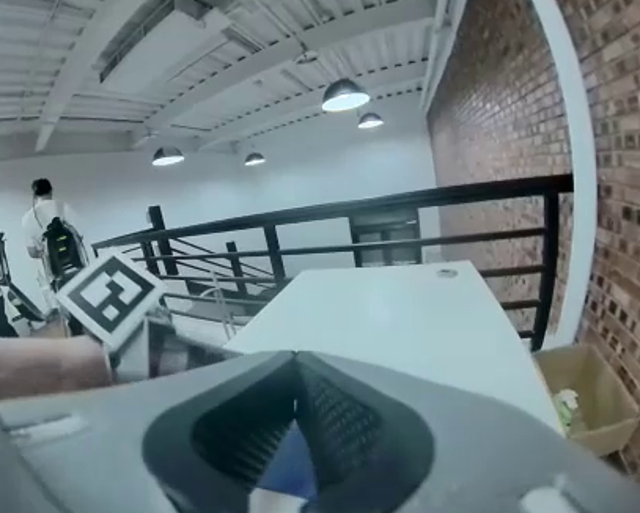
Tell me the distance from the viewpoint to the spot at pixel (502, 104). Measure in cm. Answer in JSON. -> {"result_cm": 134.4}
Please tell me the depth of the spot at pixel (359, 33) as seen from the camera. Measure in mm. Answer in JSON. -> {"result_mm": 2020}
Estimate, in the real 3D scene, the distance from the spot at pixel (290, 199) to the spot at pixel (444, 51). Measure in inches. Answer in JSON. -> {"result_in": 206.0}
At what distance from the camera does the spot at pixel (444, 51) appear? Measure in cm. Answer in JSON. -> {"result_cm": 215.0}
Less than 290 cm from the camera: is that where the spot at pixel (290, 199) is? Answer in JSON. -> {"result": false}
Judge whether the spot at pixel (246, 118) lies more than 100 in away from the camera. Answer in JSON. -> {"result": true}
